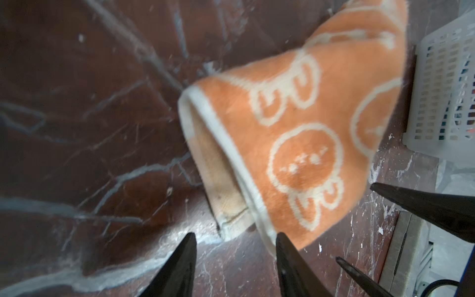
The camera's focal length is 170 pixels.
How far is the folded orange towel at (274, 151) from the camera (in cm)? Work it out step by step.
True span ≈ 13.9 cm
Edge pixels: (205, 188), (402, 84)
Span in the image = sqrt((402 - 205)^2 + (188 - 84)^2) = 223 px
Depth = focal length * true span / span in the image = 170 * 13.9 / 223 = 10.6 cm
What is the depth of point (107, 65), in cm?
8.4
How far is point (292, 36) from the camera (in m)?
0.15
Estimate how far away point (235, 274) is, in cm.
13.7
